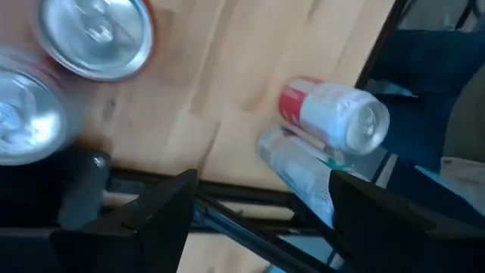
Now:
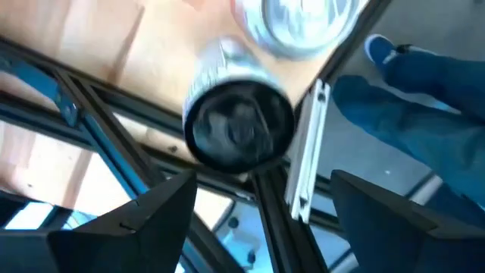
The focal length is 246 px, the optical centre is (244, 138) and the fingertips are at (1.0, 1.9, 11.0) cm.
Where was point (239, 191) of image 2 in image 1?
[290, 228]
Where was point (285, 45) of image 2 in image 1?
[354, 150]
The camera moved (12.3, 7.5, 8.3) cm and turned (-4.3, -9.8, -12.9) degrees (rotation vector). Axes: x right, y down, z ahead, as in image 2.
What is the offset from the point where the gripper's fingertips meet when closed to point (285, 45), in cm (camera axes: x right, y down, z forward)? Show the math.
In image 1: (354, 150)
Lens distortion: small
Without the rotation = (354, 150) rotated by (4.3, 9.8, 12.9) degrees = (404, 163)
Shift in x = 404 - 285 = 119 px
Pixels from centre = 404 - 244 = 160 px
Depth = (focal length * move right - pixels from centre * move ahead) / shift = (246 * 12.3 - 160 * 8.3) / 119 = (3025.8 - 1328) / 119 = 1697.8 / 119 = 14.3 cm
Right of the camera = (x - centre x) * depth / focal length = (285 - 244) * 14.3 / 246 = 2.4 cm
Down from the camera = (y - centre y) * depth / focal length = (45 - 138) * 14.3 / 246 = -5.4 cm
Offset = (right, down, depth) - fingertips = (2.4, -5.4, 14.3) - (1.0, 1.9, 11.0) = (1.4, -7.3, 3.3) cm
Would closing now pinch that exact spot? no
